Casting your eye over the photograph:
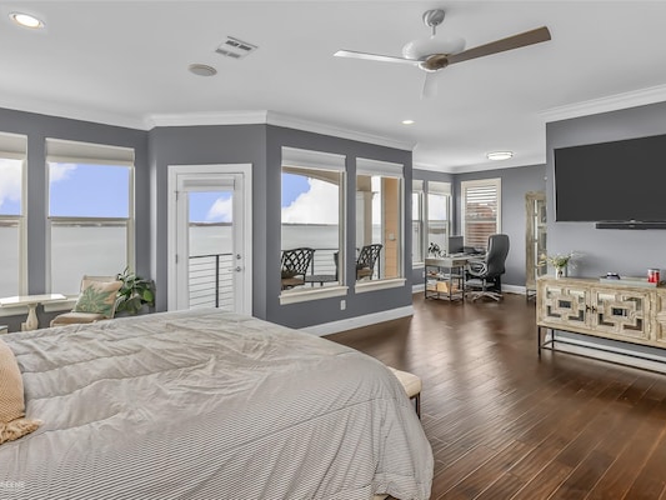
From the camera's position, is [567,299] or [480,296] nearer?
[567,299]

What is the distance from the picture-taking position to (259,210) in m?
4.65

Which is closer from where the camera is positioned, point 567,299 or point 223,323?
point 223,323

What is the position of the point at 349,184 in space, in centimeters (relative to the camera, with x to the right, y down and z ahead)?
(22, -87, 547)

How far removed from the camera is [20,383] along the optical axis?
1.46m

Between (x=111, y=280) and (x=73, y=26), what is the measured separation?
2.57m

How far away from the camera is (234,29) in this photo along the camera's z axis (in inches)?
106

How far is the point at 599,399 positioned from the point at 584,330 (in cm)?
95

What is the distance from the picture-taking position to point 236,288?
15.4 feet

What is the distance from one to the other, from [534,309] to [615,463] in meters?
4.68

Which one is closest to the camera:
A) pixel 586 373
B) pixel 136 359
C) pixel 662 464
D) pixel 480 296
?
pixel 136 359

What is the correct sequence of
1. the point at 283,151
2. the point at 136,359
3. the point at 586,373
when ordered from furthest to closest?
the point at 283,151, the point at 586,373, the point at 136,359

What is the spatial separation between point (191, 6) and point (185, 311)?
6.29ft

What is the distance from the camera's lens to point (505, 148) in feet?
21.6

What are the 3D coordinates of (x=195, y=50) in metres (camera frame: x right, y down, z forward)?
(-0.99, -1.44, 3.00)

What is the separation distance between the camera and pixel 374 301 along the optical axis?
19.0ft

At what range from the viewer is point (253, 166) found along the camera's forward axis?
15.1 ft

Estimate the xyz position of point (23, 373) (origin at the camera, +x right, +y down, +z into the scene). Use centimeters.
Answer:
(-129, 51, 174)

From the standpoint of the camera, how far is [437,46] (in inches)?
92.9

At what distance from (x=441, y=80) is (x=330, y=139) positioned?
6.37ft

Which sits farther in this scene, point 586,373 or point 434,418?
point 586,373

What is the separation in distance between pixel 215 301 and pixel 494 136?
4.36 meters

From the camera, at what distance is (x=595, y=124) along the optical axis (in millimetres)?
4264
